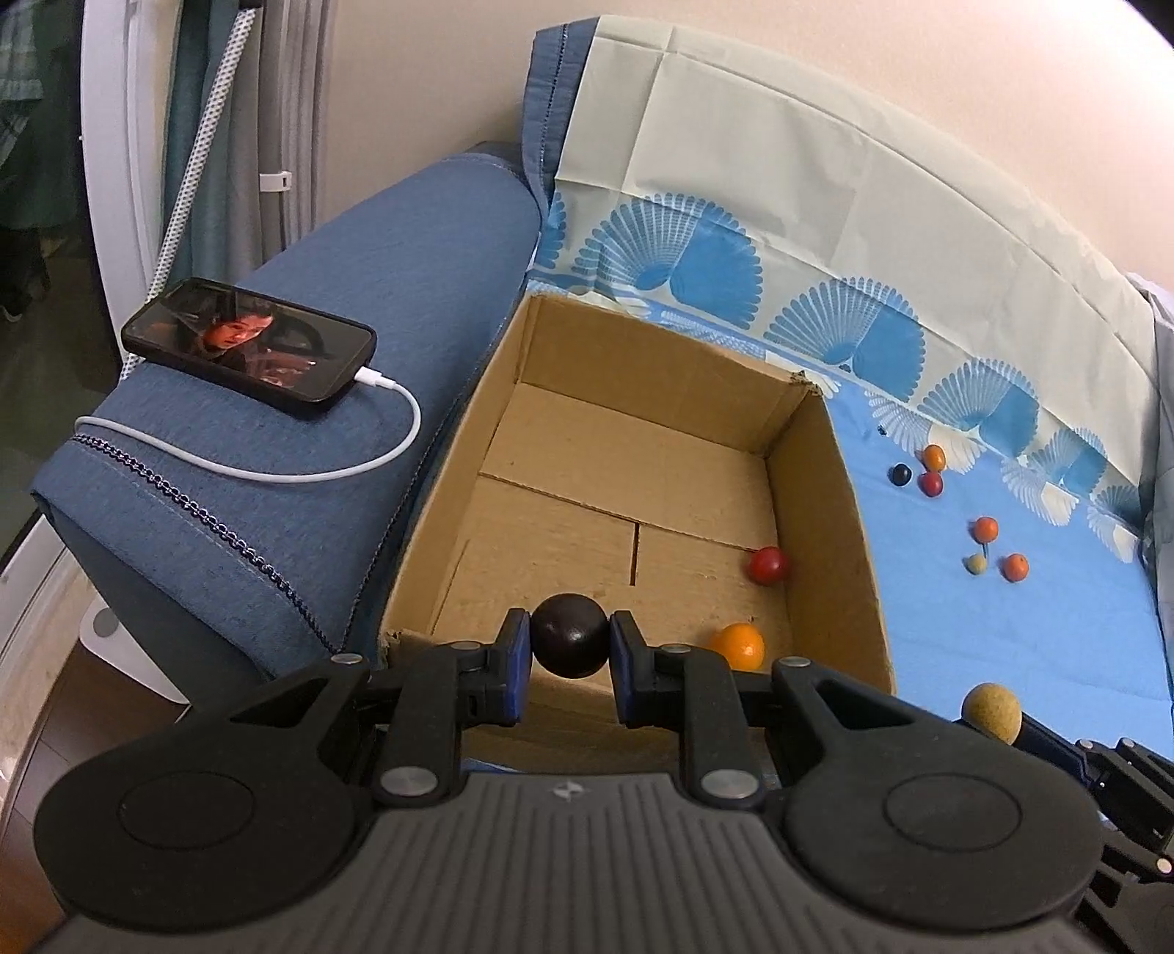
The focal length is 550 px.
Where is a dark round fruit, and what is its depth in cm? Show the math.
Location: (571, 635)
Edges: (570, 594), (570, 679)
Size in the image = 679 - 594 = 85 px
Real size: about 2.2 cm
Depth = focal length * real size / size in the image = 550 * 2.2 / 85 = 14.2 cm
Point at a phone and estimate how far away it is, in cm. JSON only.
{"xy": [249, 344], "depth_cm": 26.0}
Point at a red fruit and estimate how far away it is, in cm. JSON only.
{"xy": [767, 565], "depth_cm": 41.5}
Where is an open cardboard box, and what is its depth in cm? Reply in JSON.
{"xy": [851, 529], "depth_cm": 35.7}
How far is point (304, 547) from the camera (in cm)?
24.4
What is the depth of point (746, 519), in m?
0.471
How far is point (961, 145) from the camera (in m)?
0.523
